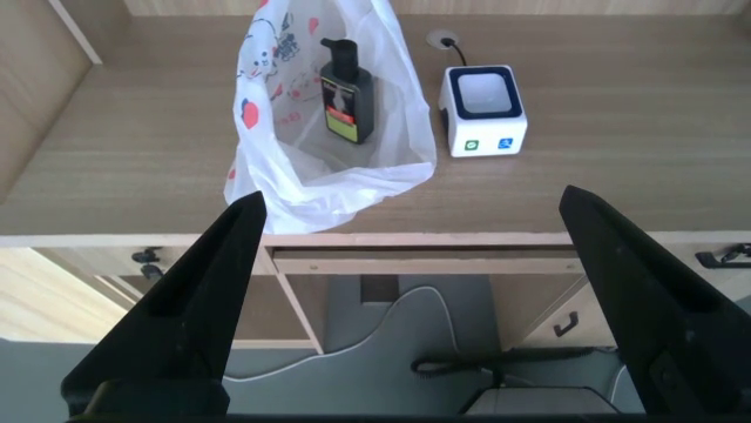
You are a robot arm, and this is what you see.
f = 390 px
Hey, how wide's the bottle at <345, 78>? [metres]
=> 0.064 m
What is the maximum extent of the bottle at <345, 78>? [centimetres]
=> 13.3 cm
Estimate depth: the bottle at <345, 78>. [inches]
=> 18.5 in
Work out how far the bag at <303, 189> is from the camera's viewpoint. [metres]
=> 0.376 m
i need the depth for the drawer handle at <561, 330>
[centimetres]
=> 81.3 cm
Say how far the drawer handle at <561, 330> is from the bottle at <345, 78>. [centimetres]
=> 67.6 cm
